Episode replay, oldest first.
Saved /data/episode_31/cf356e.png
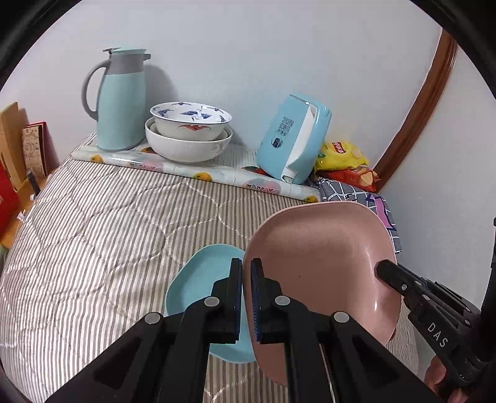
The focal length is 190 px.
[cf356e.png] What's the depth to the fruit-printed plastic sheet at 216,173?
Around 14.4 inches
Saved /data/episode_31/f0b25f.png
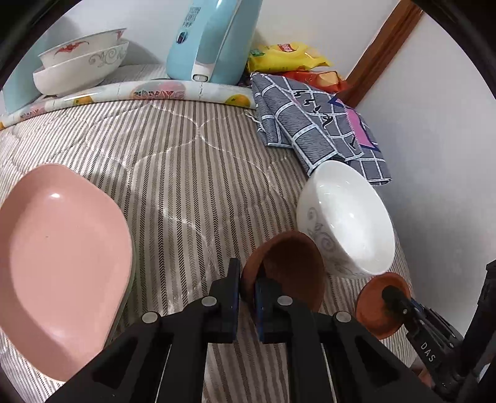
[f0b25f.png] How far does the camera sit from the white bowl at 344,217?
Around 7.8 inches
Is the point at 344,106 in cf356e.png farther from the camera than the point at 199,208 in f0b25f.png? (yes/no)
Yes
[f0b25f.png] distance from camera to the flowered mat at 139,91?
Around 7.6 inches
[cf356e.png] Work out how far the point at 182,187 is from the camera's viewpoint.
Around 13.6 inches
